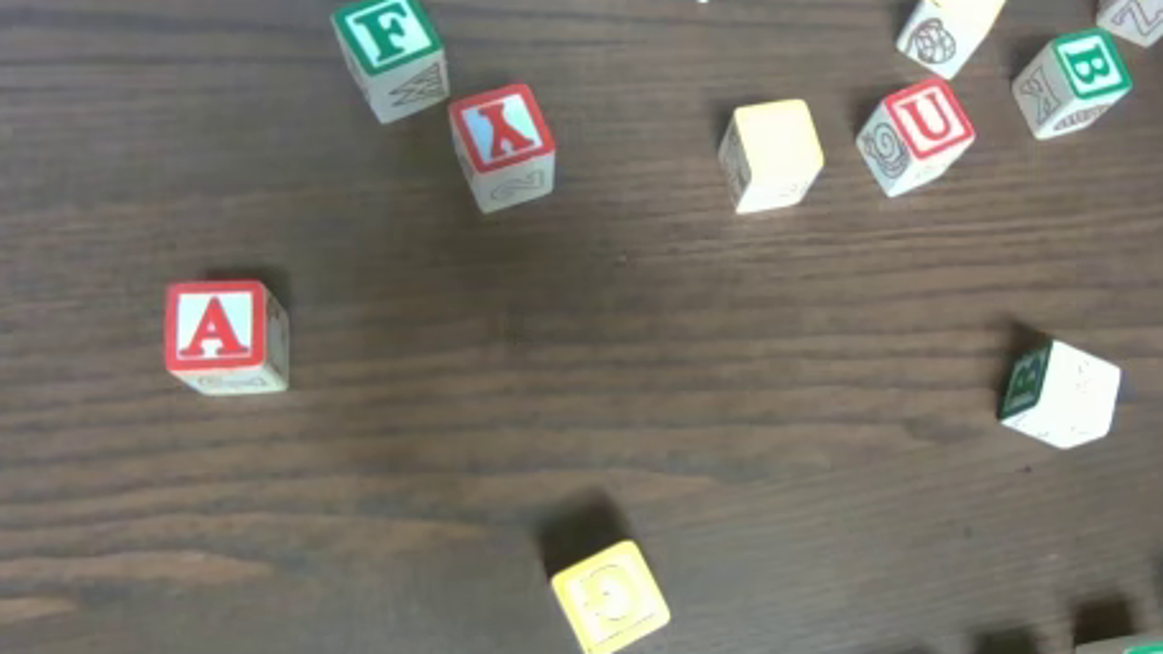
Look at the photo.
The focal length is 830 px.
**Question:** If this photo were flipped upside down, would the yellow-faced cube at 612,604 appear below the yellow cube at 773,157?
**Answer:** no

**Question:** If one sentence says the yellow cube at 773,157 is not left of centre and another says the yellow cube at 773,157 is not right of centre, which sentence is correct, the second or the first?
**Answer:** the first

